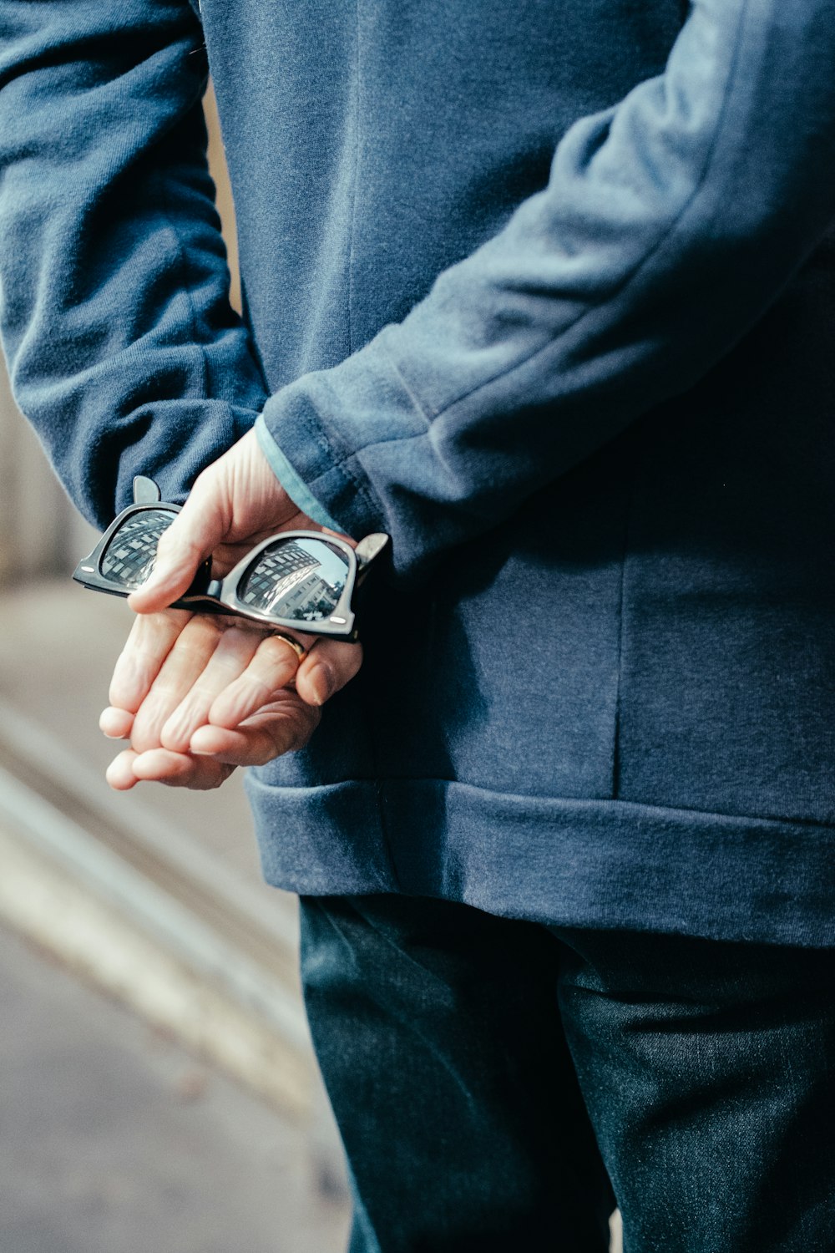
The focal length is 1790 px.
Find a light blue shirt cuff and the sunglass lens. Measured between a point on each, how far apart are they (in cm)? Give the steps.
Light blue shirt cuff: pixel (292, 479), depth: about 86.5 cm
Sunglass lens: pixel (296, 580), depth: about 87.7 cm
Gap across the image: about 4.9 cm
Depth gap = 87.7 - 86.5 = 1.2 cm
Distance = sqrt(gap across the image^2 + depth gap^2) = sqrt(4.9^2 + 1.2^2) = 5.0 cm
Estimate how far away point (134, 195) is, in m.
1.000
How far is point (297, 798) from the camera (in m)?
0.980
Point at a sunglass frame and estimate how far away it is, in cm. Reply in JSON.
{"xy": [230, 583], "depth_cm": 88.3}
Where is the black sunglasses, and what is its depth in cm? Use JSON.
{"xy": [255, 579], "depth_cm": 88.5}
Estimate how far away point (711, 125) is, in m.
0.739
